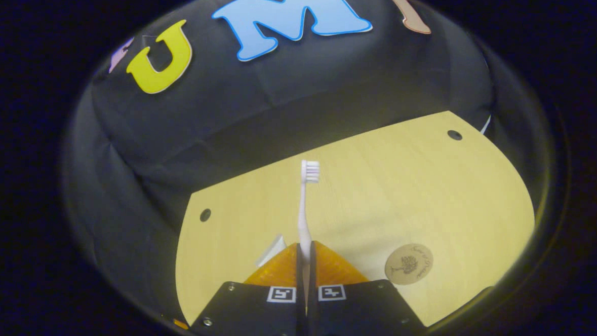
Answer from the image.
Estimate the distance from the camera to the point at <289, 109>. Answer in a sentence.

Its depth is about 43.3cm.

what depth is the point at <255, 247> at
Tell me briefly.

Close to 31.6cm.

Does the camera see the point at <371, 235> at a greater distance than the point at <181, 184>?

No.

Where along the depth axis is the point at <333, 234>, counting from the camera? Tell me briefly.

Roughly 28.8cm.

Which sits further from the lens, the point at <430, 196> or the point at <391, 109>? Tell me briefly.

Farther: the point at <391, 109>

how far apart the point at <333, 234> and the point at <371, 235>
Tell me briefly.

Somewhere around 7.3cm.

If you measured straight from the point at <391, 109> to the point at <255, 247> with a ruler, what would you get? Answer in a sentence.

That's roughly 57.2cm.

